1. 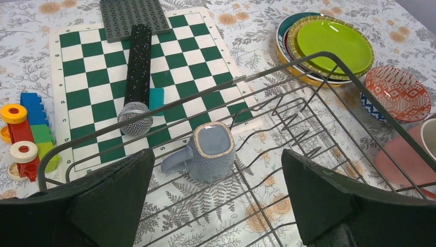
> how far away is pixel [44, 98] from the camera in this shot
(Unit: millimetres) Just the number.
373
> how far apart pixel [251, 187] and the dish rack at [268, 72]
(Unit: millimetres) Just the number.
173
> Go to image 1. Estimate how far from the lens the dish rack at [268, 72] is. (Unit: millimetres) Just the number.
313
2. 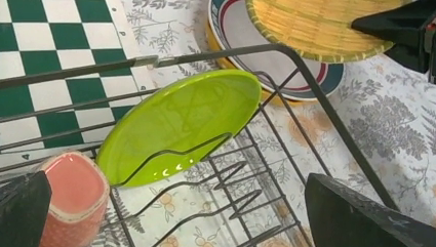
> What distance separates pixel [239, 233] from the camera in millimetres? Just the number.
433
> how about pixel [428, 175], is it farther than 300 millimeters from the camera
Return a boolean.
true
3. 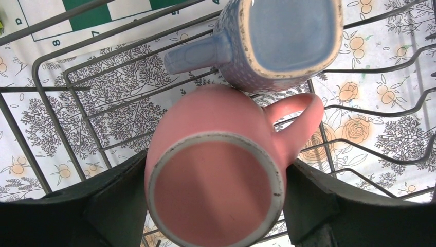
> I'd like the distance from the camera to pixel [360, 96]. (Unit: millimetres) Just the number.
208
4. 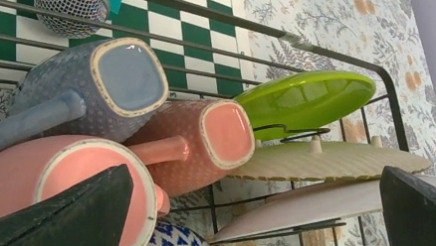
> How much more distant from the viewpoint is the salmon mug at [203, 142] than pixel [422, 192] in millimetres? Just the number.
147
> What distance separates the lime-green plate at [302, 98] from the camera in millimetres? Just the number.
330
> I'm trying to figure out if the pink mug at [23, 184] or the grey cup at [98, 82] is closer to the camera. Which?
pink mug
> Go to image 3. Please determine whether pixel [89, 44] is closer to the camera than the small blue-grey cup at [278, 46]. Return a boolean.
false
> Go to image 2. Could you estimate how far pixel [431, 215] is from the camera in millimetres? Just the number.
577
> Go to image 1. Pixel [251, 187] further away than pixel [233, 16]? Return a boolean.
false
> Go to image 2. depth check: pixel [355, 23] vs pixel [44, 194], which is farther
pixel [355, 23]
